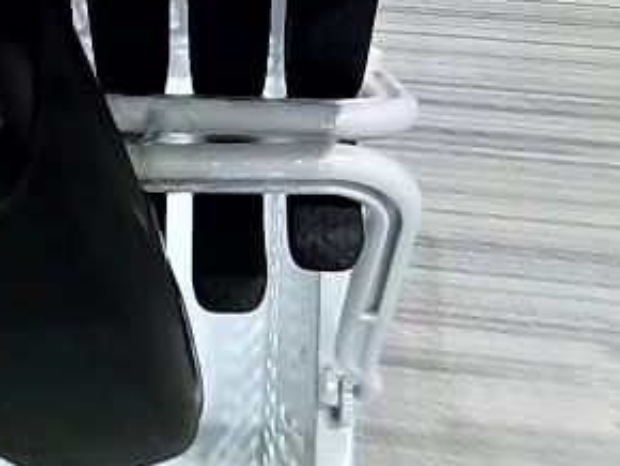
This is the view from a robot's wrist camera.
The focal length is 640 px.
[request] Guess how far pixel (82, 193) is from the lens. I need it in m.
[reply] About 0.062 meters
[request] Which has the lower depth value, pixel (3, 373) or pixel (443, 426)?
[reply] Pixel (3, 373)
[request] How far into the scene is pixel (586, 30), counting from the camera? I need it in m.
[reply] About 0.882 meters
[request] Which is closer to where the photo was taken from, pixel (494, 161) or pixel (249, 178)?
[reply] Pixel (249, 178)
